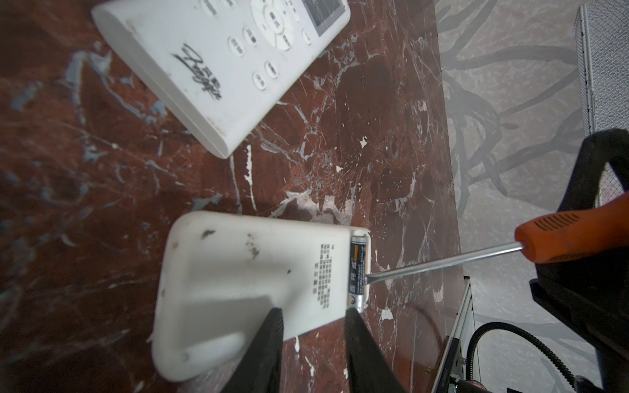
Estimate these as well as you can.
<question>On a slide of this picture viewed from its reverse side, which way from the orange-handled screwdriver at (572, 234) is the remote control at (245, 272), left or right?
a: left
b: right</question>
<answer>b</answer>
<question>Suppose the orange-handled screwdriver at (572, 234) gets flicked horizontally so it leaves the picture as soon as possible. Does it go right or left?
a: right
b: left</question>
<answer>a</answer>
